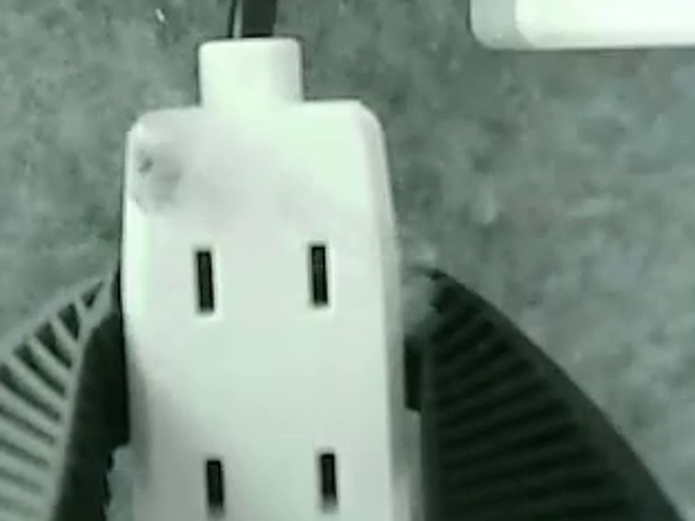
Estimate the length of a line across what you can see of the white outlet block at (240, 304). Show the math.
True size ~ 2.8 cm
Endpoints: (126, 310), (397, 297)
Size in pixels = sqrt((397 - 126)**2 + (310 - 297)**2) = 271 px
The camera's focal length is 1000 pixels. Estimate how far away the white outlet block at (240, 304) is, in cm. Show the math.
Depth = focal length * true size / size in pixels = 1000 * 2.8 / 271 = 10.3 cm
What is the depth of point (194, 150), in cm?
10.5
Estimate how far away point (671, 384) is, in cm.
17.2
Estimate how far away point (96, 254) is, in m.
0.14
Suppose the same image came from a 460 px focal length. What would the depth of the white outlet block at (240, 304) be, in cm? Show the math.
Depth = focal length * true size / size in pixels = 460 * 2.8 / 271 = 4.8 cm
